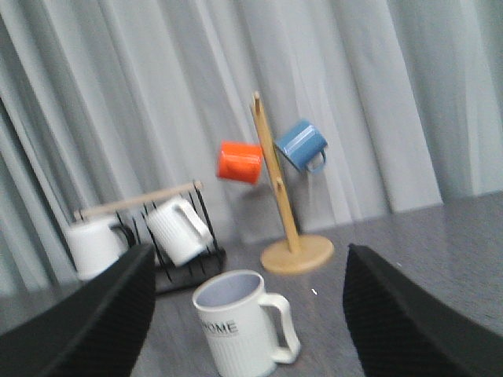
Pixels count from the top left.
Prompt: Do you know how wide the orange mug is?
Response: Roughly 7.6cm.

